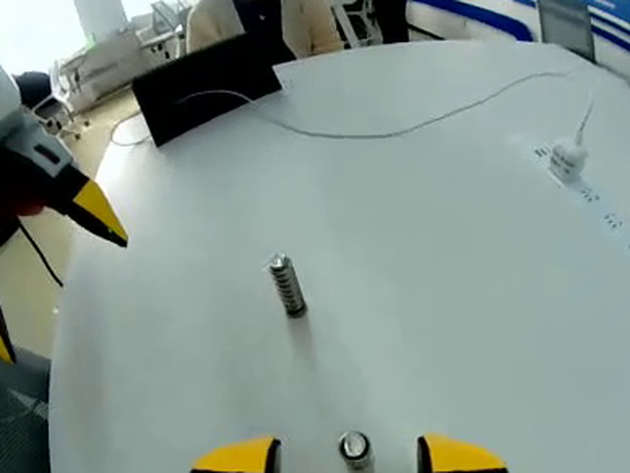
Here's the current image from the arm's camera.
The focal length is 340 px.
(1) So which is further, point (262, 416) or point (356, 286)?
Solution: Point (356, 286).
(2) From where this photo was taken, how far away is point (483, 13)?
Solution: About 219.3 cm.
(3) How far away from the viewer does point (525, 291) sit?
Solution: About 22.9 cm.
(4) Is it point (556, 177) or point (497, 43) that's closer to the camera?
Solution: Point (556, 177).
(5) What's the camera depth reading for point (213, 269)?
Solution: About 29.5 cm.
